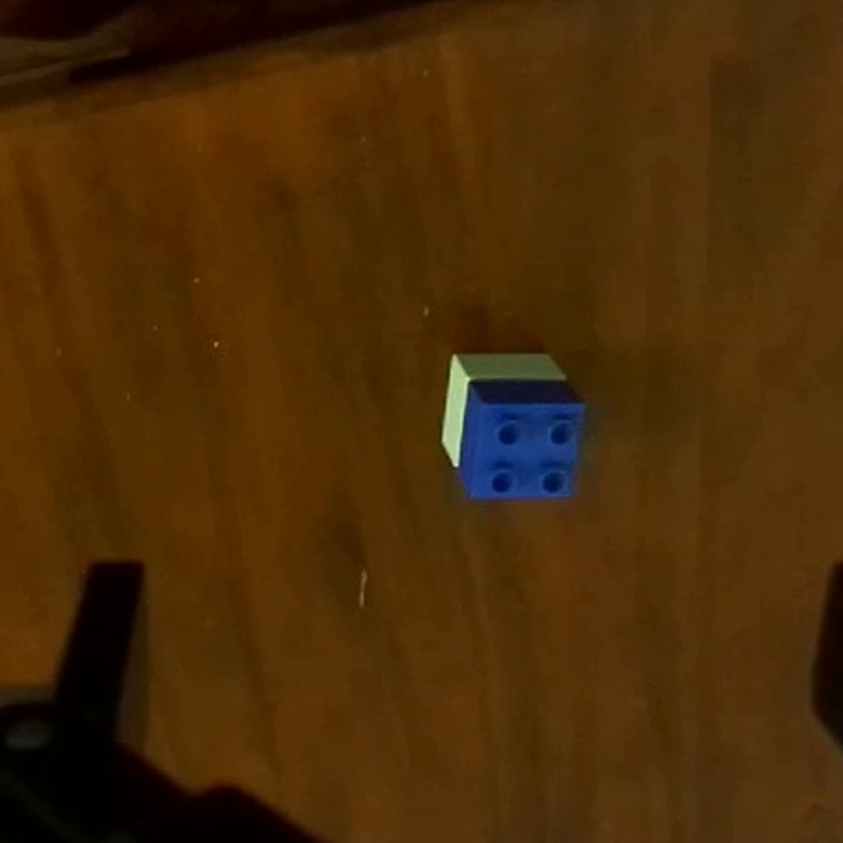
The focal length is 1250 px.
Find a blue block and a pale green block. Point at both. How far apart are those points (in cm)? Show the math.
Blue block: pixel (517, 451), depth ~ 38.2 cm
Pale green block: pixel (505, 371), depth ~ 39.8 cm
Gap across the image ~ 2.6 cm
Depth gap = 39.8 - 38.2 = 1.6 cm
Distance = sqrt(gap across the image**2 + depth gap**2) = sqrt(2.6**2 + 1.6**2) = 3.1 cm
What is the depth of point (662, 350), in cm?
41.7
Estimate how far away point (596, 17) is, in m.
0.363
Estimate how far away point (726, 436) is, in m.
0.435
